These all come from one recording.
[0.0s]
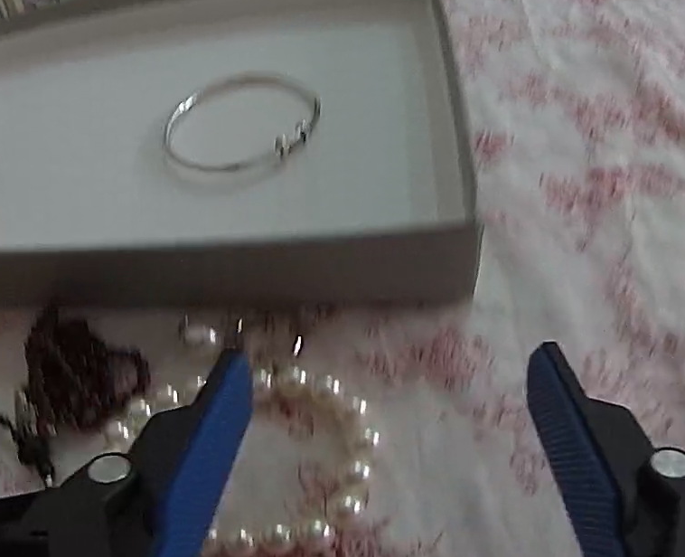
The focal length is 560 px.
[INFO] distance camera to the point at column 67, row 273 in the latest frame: 16.5 cm
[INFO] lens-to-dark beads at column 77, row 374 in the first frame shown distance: 15.6 cm
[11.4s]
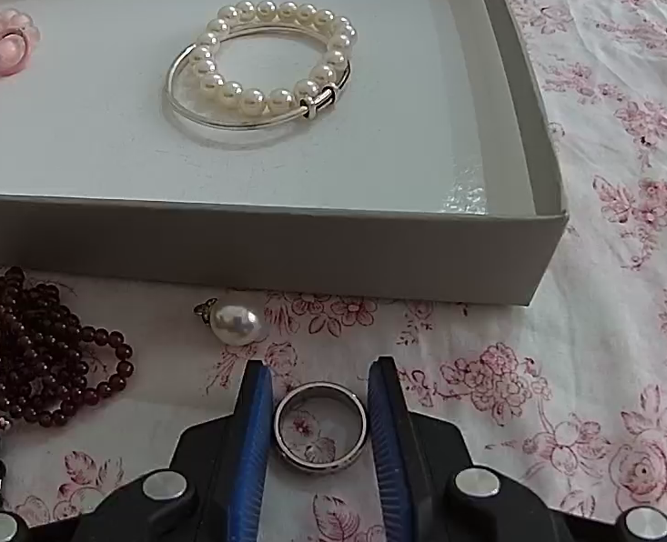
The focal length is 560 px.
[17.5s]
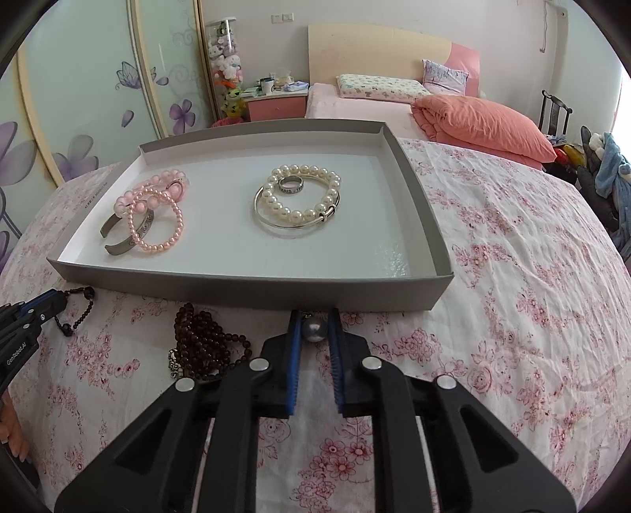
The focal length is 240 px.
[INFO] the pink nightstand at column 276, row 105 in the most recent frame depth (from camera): 154.4 cm
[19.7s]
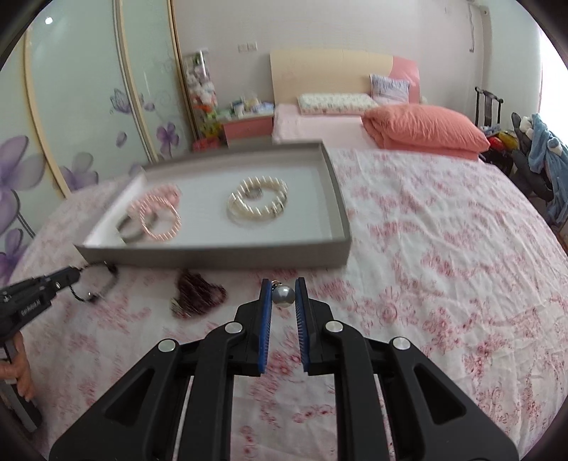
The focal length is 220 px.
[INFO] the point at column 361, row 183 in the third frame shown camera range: 20.9 cm
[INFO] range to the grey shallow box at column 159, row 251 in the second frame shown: 13.3 cm
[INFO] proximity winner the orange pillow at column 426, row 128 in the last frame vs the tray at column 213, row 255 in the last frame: the tray
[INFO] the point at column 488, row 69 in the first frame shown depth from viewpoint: 24.7 cm
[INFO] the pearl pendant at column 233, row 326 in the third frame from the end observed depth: 13.4 cm
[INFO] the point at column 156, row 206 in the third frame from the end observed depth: 11.9 cm
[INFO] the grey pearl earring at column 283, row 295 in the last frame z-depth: 12.1 cm
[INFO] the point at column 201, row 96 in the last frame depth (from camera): 164.9 cm
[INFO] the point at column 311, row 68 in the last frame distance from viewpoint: 160.4 cm
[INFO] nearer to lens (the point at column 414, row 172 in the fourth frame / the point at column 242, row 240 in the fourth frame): the point at column 242, row 240 in the fourth frame
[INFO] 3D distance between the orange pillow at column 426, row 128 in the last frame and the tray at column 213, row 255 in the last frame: 114.5 cm
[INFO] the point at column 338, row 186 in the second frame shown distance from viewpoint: 17.0 cm
